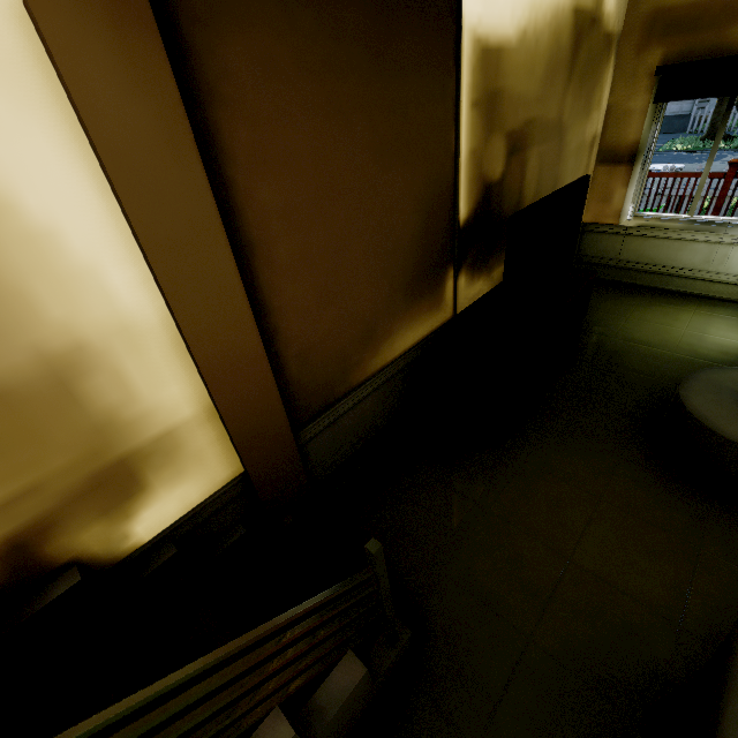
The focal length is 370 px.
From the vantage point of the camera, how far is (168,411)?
155cm

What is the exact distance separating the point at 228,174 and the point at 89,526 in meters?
1.49

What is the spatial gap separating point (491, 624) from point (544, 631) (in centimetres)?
25

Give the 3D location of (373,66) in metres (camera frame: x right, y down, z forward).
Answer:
(0.02, -1.41, 1.72)

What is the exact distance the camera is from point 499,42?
7.63 feet

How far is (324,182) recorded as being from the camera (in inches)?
68.3

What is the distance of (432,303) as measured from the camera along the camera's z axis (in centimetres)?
276

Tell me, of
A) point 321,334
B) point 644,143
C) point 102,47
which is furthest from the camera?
point 644,143

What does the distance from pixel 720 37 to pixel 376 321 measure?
4.09 metres

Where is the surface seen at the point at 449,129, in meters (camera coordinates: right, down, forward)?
(0.49, -1.46, 2.25)

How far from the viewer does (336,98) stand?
1637 millimetres

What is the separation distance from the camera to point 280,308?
1788mm

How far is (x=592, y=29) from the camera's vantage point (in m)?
3.16

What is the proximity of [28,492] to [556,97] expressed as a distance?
14.0 ft

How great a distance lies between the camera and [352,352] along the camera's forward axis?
227 cm

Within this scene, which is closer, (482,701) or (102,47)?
(102,47)

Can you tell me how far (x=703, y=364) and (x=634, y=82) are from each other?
2910mm

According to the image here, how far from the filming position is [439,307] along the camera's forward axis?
2842mm

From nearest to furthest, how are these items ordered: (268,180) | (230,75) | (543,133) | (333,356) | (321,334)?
1. (230,75)
2. (268,180)
3. (321,334)
4. (333,356)
5. (543,133)

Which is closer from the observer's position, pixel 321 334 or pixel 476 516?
pixel 321 334

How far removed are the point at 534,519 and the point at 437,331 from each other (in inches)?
57.0

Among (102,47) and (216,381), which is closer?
(102,47)

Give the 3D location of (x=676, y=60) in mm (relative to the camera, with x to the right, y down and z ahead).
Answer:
(2889, -2900, 3469)
